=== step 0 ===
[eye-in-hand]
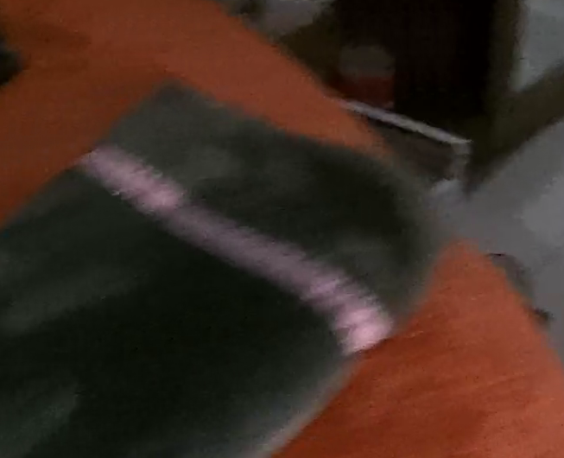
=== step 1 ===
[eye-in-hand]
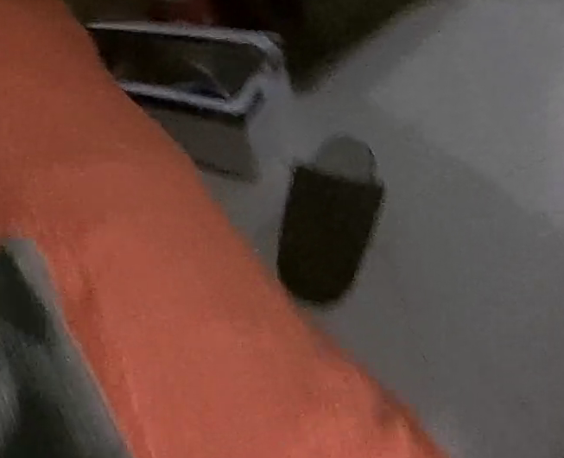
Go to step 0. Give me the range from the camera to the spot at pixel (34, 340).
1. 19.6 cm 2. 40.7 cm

1. 19.6 cm

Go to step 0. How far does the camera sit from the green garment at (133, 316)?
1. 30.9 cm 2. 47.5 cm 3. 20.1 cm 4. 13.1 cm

3. 20.1 cm

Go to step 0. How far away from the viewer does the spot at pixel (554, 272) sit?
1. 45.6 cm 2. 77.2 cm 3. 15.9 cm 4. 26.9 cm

2. 77.2 cm

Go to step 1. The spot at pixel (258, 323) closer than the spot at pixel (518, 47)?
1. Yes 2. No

1. Yes

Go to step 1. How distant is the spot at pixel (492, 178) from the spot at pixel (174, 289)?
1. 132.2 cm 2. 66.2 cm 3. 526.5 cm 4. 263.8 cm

2. 66.2 cm

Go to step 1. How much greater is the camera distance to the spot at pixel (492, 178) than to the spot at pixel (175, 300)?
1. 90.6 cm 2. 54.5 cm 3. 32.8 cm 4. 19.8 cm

2. 54.5 cm

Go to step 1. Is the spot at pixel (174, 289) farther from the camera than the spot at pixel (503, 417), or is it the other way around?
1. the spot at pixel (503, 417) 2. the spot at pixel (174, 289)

1. the spot at pixel (503, 417)

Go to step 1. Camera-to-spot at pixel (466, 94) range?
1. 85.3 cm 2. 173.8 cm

1. 85.3 cm

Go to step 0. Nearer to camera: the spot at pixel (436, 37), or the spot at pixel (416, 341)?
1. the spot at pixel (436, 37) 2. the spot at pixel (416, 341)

2. the spot at pixel (416, 341)

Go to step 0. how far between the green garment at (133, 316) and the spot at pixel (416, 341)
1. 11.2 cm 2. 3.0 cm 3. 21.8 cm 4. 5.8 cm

1. 11.2 cm

